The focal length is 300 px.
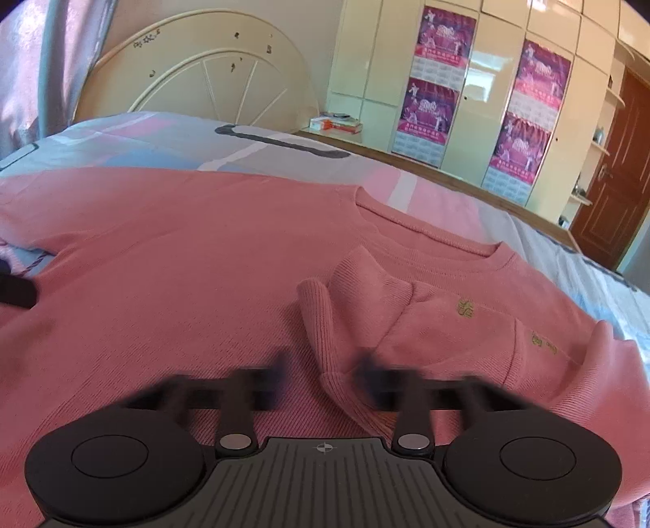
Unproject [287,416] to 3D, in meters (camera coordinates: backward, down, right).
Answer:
(-0.129, 0.062, -0.019)

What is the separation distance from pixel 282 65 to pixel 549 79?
1.833 meters

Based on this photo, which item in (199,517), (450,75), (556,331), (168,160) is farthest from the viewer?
(450,75)

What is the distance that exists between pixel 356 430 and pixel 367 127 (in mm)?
2419

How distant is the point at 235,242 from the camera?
0.755 ft

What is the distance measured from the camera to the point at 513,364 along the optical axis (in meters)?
0.160

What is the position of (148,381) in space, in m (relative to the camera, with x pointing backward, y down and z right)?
(-0.134, 0.053, -0.096)

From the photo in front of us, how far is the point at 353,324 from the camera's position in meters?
0.176

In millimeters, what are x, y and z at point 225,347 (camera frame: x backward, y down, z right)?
(-161, 37, -58)

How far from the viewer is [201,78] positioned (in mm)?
945

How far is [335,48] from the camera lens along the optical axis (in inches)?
71.97

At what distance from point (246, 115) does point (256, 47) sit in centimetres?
37.4

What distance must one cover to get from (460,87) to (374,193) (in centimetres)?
206.7

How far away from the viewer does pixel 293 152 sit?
1.343 feet

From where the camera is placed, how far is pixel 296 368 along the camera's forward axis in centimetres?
15.6

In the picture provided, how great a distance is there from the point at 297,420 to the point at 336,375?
0.028 metres

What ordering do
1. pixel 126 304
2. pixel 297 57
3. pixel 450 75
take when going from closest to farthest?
pixel 126 304 < pixel 297 57 < pixel 450 75

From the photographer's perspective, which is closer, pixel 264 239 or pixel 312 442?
pixel 312 442

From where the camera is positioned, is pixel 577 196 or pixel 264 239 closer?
pixel 264 239

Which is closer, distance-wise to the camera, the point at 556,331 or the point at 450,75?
the point at 556,331

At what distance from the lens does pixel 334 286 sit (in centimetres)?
19.6

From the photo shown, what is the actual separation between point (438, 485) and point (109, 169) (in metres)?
0.463

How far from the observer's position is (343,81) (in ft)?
6.523
